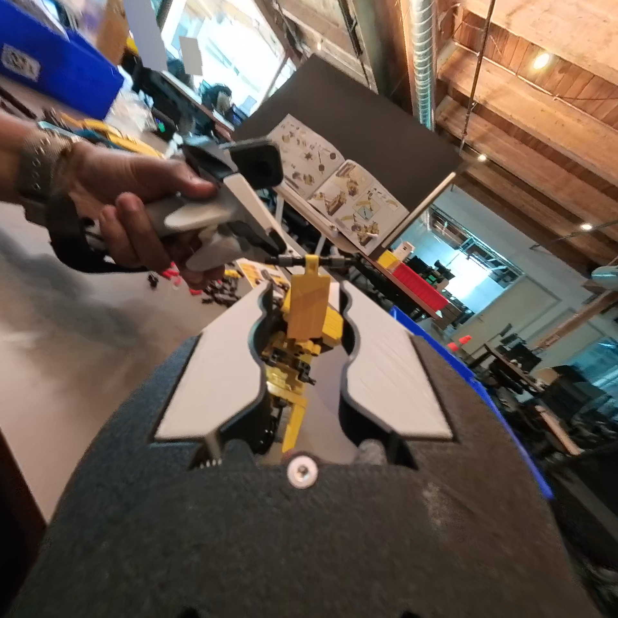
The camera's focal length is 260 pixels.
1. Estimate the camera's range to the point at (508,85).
343 cm
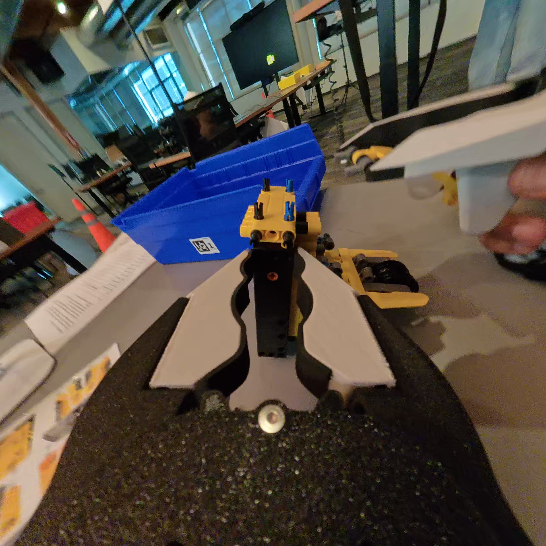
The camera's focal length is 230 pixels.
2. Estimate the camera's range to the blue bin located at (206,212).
28 cm
